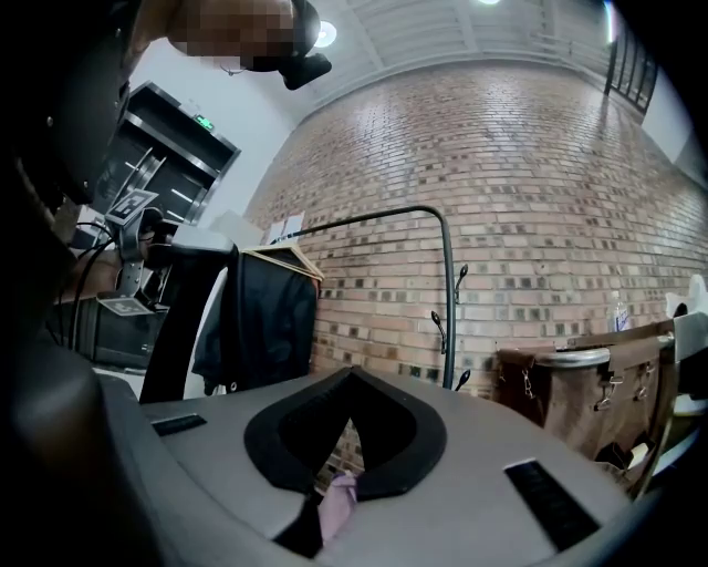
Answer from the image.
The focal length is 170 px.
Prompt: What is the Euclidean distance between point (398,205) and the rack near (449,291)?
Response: Estimated: 66.6 centimetres.

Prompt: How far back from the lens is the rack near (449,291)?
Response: About 44.1 centimetres from the camera.

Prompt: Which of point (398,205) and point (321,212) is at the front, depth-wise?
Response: That would be point (398,205).

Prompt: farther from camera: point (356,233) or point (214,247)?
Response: Point (356,233), I'd say.

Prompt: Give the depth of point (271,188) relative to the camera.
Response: That's 200.2 centimetres.

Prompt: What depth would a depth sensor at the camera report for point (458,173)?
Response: The depth is 78.6 centimetres.

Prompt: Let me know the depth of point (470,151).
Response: The depth is 78.6 centimetres.

